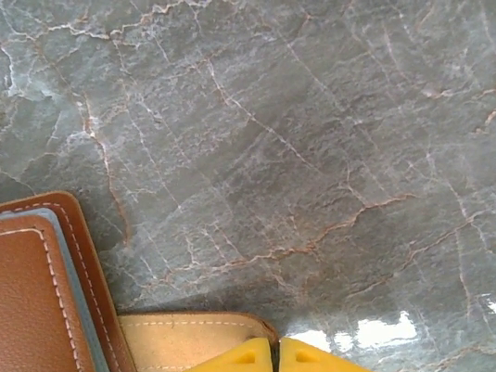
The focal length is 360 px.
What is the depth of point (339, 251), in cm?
10.2
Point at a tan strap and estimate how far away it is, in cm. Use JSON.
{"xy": [168, 342], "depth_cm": 11.1}
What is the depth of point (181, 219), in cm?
10.5
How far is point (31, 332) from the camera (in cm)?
9.2
